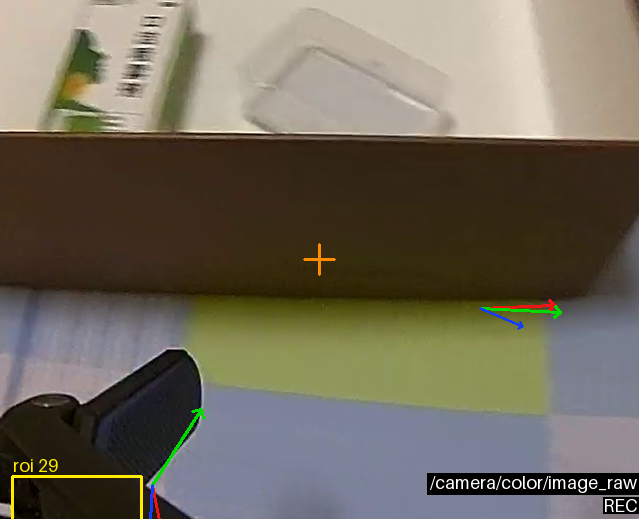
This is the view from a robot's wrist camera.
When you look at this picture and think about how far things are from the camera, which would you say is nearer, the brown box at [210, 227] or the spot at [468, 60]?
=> The brown box at [210, 227]
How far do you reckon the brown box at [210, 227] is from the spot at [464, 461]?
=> ~130 millimeters
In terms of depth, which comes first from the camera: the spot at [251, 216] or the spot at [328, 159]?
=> The spot at [328, 159]
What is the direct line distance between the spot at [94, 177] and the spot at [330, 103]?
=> ~154 millimeters
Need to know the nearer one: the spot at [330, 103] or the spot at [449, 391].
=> The spot at [449, 391]
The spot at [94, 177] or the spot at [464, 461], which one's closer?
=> The spot at [94, 177]
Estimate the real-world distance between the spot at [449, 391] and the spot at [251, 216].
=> ~110 millimeters
